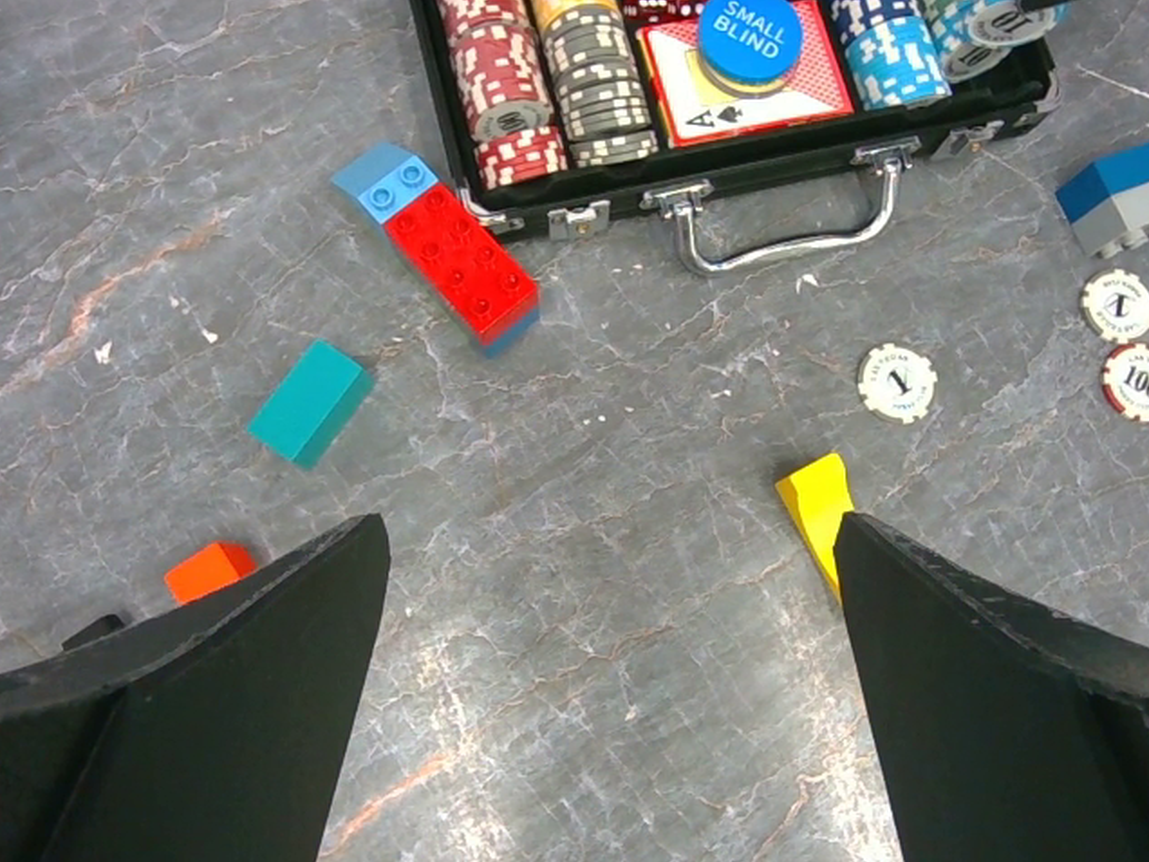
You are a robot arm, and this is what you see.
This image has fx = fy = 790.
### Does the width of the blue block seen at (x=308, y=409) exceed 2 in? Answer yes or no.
No.

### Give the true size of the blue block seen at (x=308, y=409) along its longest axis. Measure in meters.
0.050 m.

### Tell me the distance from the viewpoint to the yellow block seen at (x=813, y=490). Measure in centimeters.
34.5 cm.

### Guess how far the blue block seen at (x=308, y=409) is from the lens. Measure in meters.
0.333 m.

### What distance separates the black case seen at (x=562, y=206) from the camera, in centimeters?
34.8 cm.

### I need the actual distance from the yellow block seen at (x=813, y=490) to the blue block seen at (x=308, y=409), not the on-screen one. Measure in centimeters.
22.2 cm.

